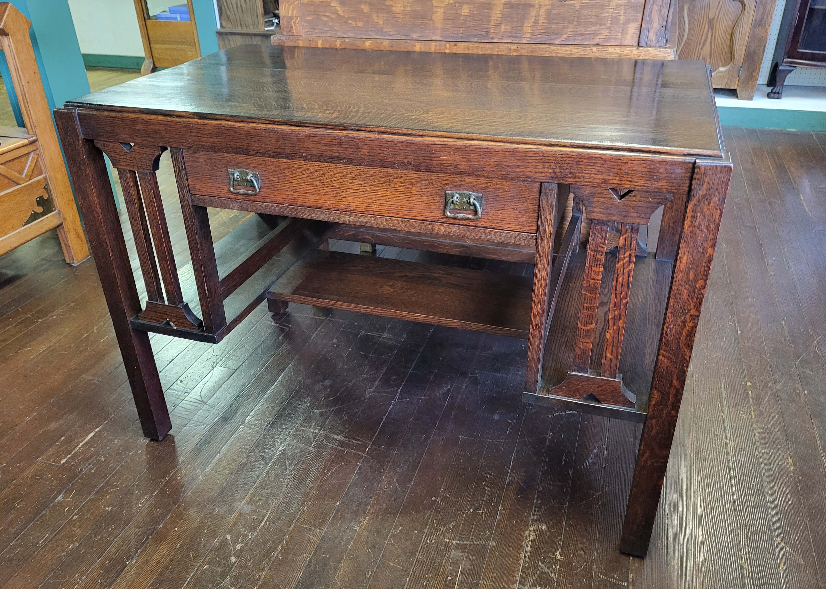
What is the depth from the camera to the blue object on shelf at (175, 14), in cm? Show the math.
Edges: (156, 14), (189, 14)
True size across the view ≈ 26.1 cm
Size in the image = 189 - 156 = 33 px
Focal length ≈ 660 px
Depth = focal length * true size / size in the image = 660 * 26.1 / 33 = 522.0 cm
